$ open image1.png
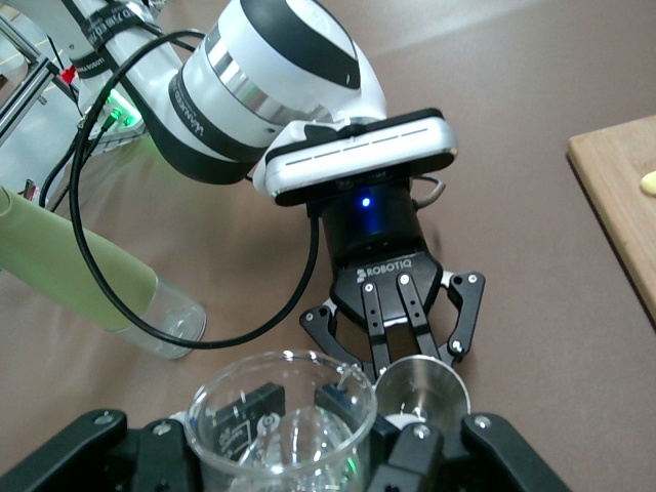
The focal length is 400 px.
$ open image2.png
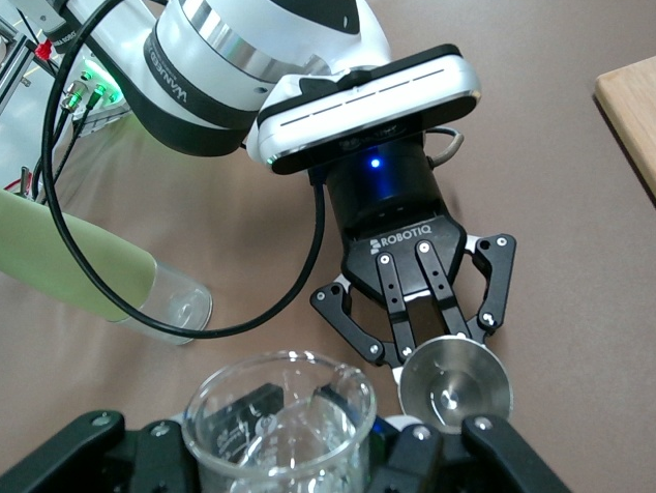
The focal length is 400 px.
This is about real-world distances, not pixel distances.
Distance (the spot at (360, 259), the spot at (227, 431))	14.3 cm
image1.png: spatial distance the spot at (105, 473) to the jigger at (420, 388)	15.9 cm
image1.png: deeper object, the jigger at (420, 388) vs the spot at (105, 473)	the jigger at (420, 388)
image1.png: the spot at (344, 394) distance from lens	13.4 cm
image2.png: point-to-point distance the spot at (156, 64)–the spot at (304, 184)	21.4 cm
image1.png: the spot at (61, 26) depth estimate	65.8 cm
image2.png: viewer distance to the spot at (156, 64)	27.4 cm
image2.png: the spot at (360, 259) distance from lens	24.7 cm
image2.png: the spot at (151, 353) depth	44.0 cm
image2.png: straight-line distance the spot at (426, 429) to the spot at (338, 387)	4.0 cm
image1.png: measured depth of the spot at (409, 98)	53.8 cm
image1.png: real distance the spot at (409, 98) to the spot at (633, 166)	28.3 cm
